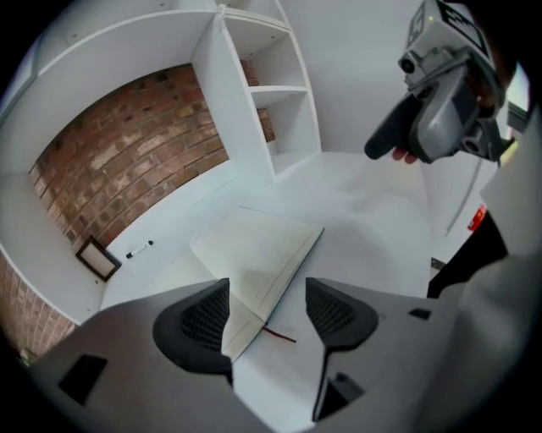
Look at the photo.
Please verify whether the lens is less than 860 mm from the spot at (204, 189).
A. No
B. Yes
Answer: B. Yes
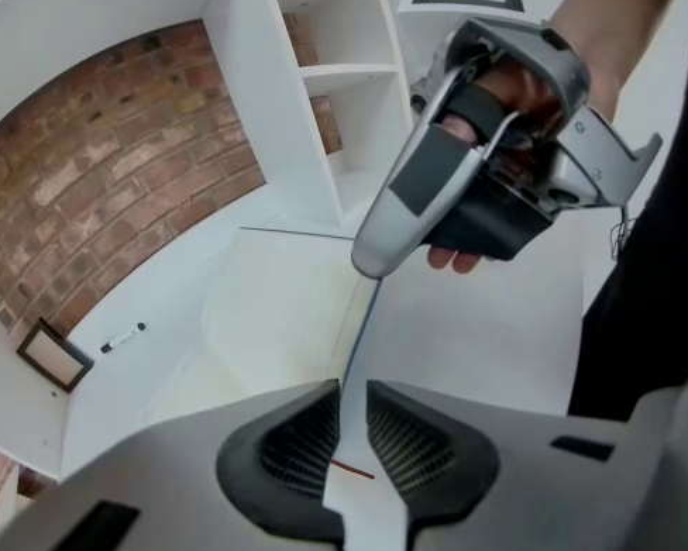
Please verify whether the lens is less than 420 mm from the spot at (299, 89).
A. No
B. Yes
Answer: B. Yes
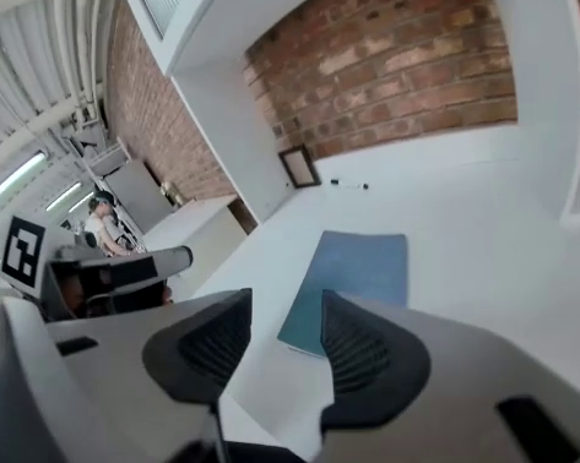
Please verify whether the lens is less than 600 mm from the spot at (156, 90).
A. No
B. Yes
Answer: A. No
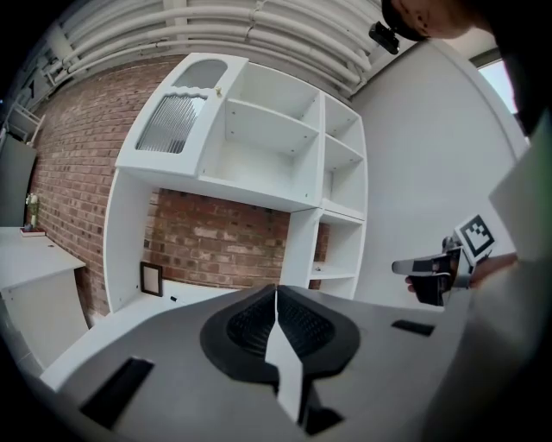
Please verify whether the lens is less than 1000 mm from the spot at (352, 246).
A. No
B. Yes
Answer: B. Yes
